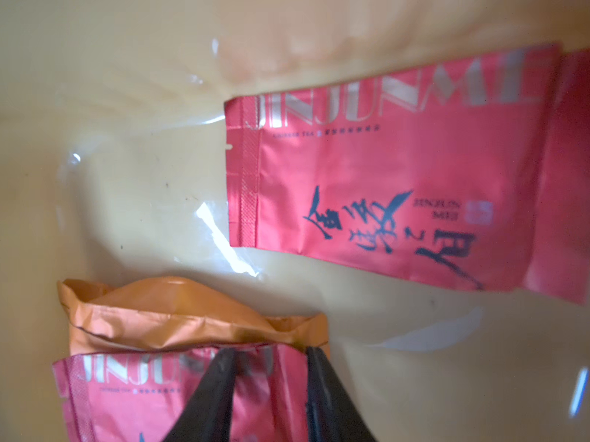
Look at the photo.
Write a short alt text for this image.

Gripper above red and orange packets

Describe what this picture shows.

Two pinkish-red Jinjunmei packets and an orange packet lie on a shiny cream-colored surface, with dark gripper fingers reaching in at the bottom edge.

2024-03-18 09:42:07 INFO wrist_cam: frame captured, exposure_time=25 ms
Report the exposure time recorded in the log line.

The recorded exposure time is 25 ms.

From the camera's point of view, is the spot at pixel [83, 243] or the red tea bag at [140, 406] farther away?

The spot at pixel [83, 243].

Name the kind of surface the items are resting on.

A glossy cream-colored surface, likely a bin

